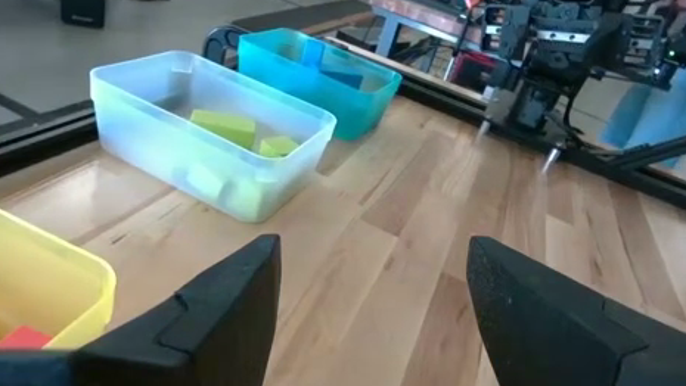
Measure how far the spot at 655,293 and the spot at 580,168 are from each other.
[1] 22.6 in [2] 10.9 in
2
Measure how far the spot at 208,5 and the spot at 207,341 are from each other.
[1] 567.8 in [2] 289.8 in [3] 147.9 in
3
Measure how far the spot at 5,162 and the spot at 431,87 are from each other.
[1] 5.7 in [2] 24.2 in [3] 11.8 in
2
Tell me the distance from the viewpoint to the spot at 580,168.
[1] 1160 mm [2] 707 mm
2
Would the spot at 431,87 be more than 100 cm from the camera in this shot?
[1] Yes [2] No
2
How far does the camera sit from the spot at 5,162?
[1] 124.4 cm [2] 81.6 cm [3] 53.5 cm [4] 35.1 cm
4
